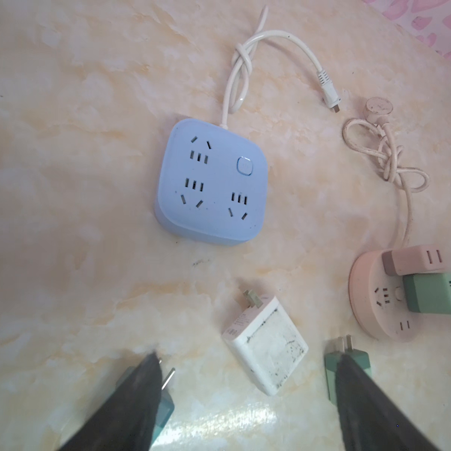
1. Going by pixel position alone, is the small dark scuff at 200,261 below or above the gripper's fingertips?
Above
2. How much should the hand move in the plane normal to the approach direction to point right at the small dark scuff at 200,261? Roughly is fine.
4 cm left, then 4 cm down
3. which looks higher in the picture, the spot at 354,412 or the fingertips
The fingertips
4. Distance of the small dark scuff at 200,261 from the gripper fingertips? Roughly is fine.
Approx. 14 cm
